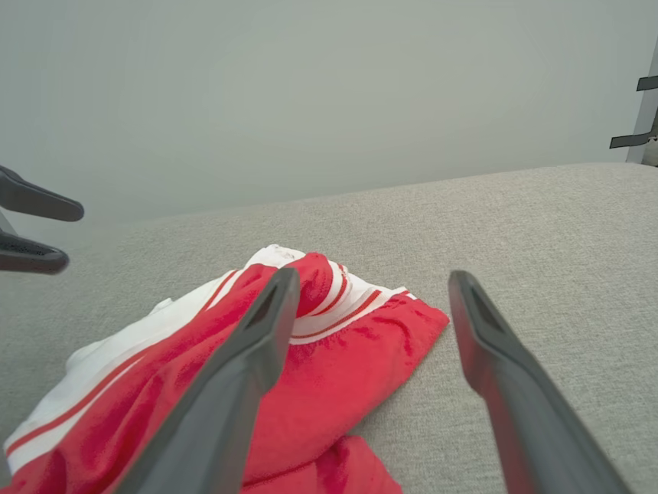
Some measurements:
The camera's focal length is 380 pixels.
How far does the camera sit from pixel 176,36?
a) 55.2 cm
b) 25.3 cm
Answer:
a)
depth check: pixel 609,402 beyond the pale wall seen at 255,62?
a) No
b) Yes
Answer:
a)
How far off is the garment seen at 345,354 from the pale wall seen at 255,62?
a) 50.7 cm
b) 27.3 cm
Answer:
a)
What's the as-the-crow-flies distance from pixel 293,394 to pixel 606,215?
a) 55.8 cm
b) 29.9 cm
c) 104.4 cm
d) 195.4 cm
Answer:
b)
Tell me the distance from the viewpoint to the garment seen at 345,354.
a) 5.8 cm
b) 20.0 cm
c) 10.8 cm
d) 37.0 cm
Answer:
b)
